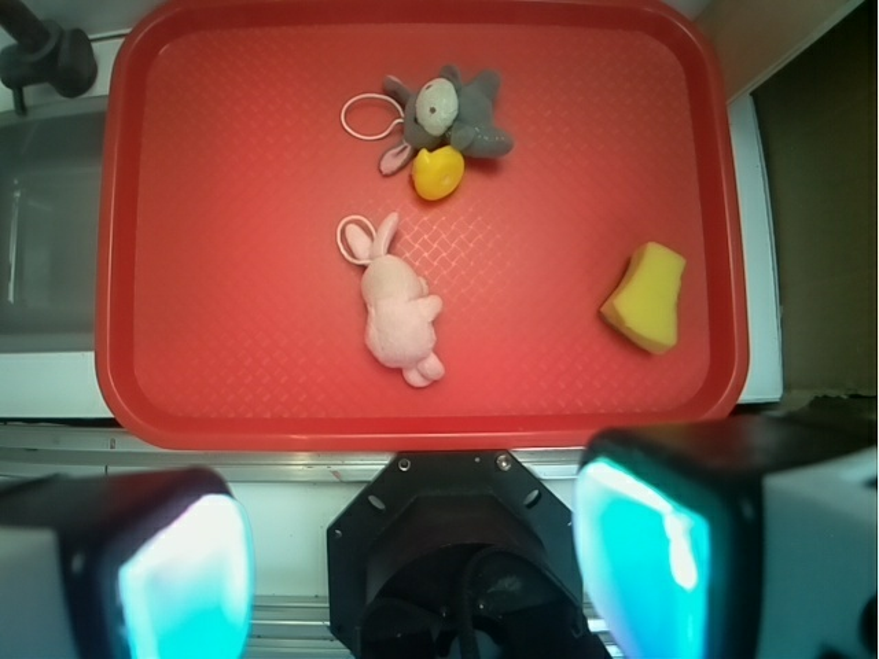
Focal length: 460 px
### If a robot that mixes up left and right were told to grab the one on the right in this view, which of the yellow sponge seen at (647, 297) or the grey plush animal seen at (453, 111) would it grab?
the grey plush animal

### Working up from the photo's lower edge, would the pink bunny seen at (394, 305) be met later than the small yellow duck seen at (436, 173)?
no

### Would pulling the pink bunny seen at (394, 305) toward the yellow sponge seen at (647, 297) mean dragging it to the left in the image?
no

### If this photo were mirrored left to right, would the part of the red tray seen at (220, 275) end up on the right half?
yes

